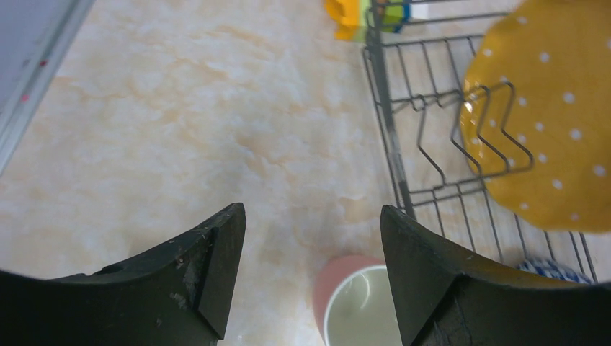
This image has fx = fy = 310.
**Question:** If the yellow-orange dotted plate at (542, 112) were slid straight up to the top edge of the photo, would it still be in the right half?
**Answer:** Yes.

**Question:** Which side, right or left, should the arm veer to deliberately nudge the dish rack at (416, 60)?
**Answer:** Right.

